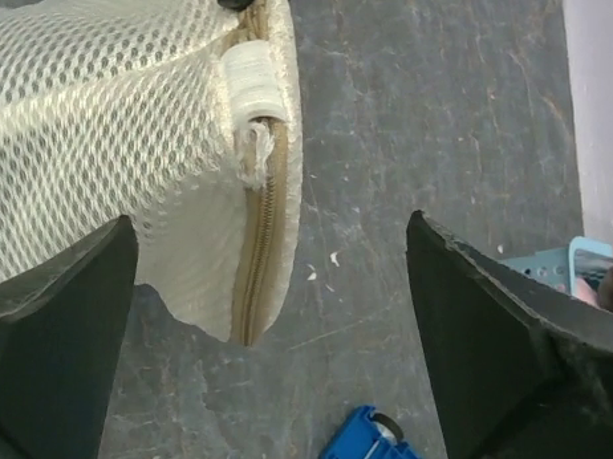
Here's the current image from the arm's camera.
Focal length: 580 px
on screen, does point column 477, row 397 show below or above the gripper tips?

below

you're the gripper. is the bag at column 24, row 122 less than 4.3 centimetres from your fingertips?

nope

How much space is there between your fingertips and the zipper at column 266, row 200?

0.8 centimetres

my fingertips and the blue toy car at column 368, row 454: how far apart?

30.6 centimetres

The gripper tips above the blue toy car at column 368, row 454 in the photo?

yep

